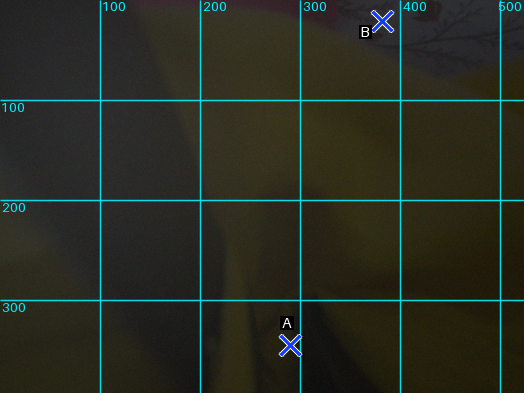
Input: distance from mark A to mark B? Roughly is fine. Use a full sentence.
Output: Going straight from mark A to mark B covers 19 cm.
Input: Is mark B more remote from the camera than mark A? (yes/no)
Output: yes
